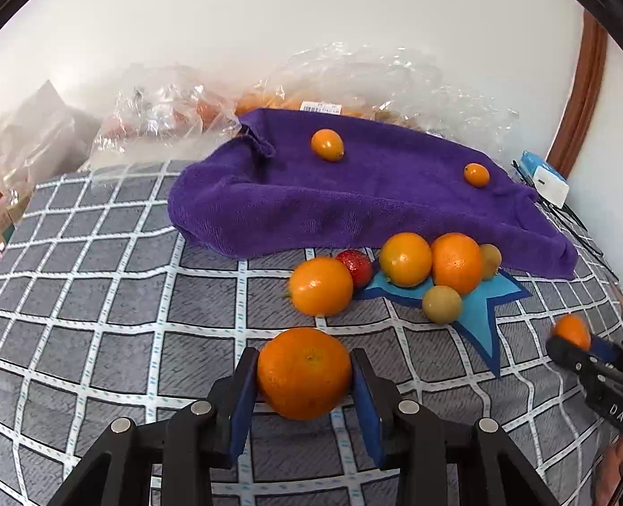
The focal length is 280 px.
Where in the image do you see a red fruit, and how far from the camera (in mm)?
[355,267], 153 mm

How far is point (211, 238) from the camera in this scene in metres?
0.151

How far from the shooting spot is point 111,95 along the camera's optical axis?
359 mm

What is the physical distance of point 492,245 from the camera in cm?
18.1

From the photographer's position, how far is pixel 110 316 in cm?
12.1

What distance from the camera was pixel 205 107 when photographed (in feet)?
0.900

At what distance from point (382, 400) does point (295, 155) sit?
248 mm

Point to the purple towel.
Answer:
[353,199]

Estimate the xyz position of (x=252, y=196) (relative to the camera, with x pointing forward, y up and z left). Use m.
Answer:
(0.150, 0.032, 0.033)

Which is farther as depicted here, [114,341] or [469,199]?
[469,199]

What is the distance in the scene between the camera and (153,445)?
0.054 meters

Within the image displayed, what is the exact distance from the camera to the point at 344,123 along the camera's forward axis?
31.5 cm

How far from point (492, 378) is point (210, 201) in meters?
0.193

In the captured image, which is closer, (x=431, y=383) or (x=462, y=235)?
(x=431, y=383)

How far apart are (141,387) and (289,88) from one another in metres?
0.407

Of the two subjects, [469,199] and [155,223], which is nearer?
[155,223]

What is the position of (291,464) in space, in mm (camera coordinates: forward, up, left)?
(85, -83, 8)

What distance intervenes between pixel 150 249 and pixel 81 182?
14.8cm

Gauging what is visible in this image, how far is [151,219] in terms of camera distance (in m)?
0.185

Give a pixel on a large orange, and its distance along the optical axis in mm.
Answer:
(304, 374), 92 mm
